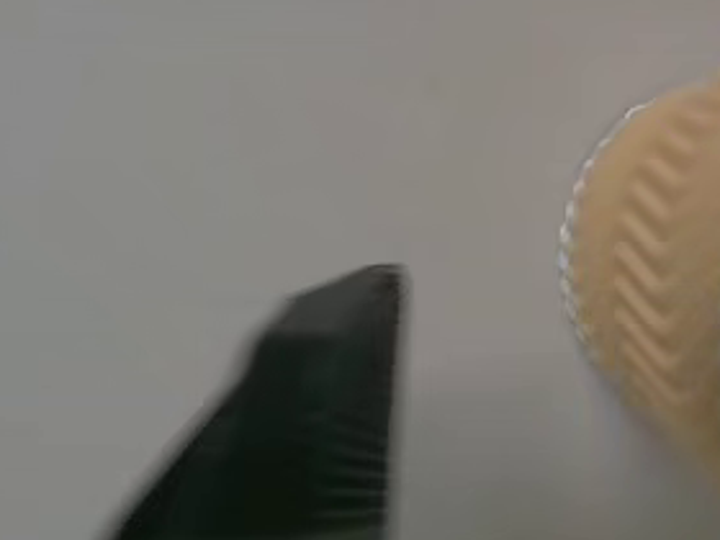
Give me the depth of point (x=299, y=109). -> Depth: 6.1 inches.
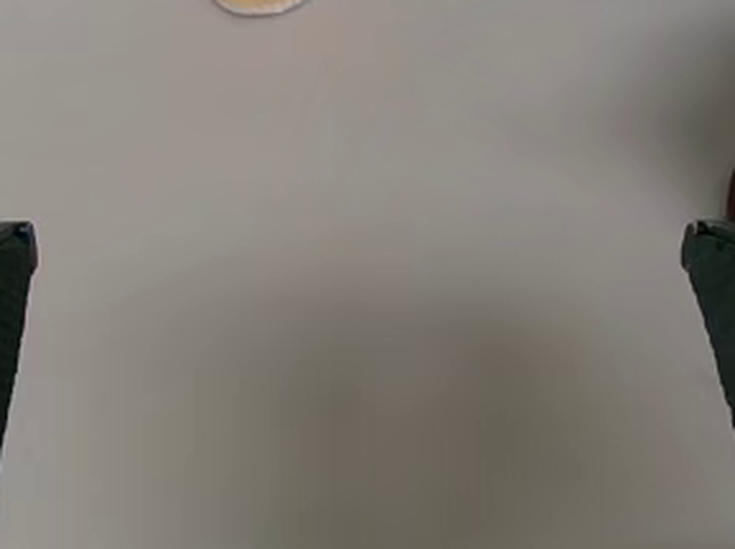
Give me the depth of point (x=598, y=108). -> Depth: 12.5 inches.
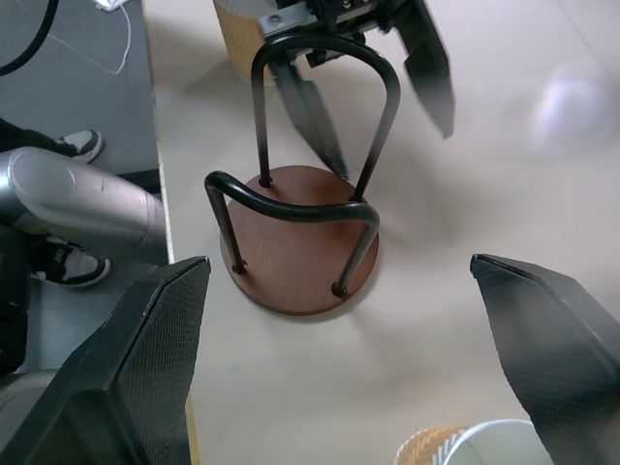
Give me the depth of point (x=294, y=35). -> Depth: 6.4 inches.
